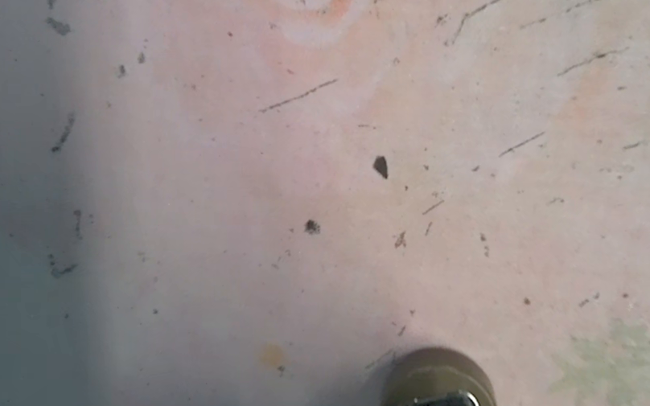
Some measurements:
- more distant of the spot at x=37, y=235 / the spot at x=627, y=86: spot at x=37, y=235
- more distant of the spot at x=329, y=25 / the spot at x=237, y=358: spot at x=237, y=358
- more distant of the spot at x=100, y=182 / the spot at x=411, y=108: spot at x=100, y=182
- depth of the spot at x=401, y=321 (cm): 12.7
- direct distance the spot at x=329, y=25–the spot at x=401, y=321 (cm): 6.4
